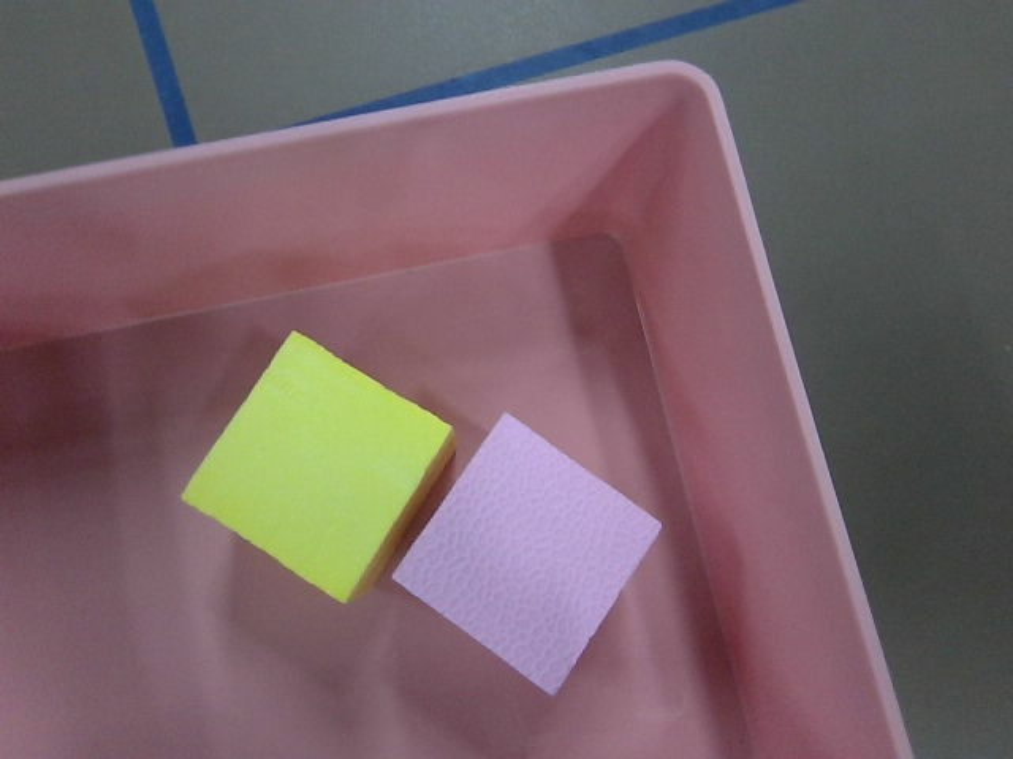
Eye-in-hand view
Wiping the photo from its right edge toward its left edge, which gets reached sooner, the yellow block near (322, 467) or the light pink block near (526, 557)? the light pink block
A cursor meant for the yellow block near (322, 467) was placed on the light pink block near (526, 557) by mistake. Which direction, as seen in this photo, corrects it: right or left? left
